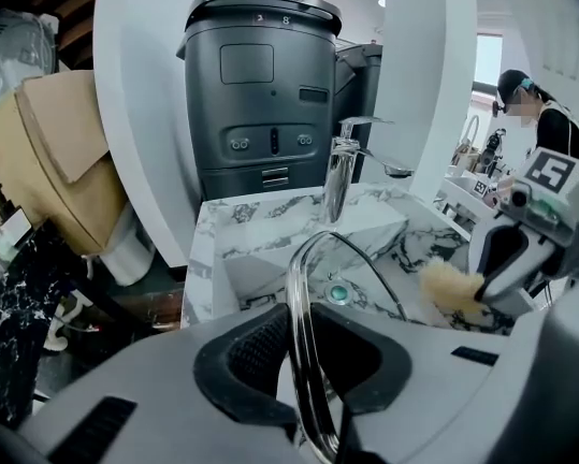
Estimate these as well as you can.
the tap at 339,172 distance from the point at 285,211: 12.4 centimeters
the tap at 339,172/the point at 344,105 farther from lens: the point at 344,105
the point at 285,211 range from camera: 30.5 centimeters
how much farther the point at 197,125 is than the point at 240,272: 18.6 centimeters
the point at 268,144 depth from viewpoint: 51.9 centimeters
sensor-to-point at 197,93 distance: 37.3 centimeters
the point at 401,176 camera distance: 13.5 centimeters
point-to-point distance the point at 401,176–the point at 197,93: 60.2 centimeters
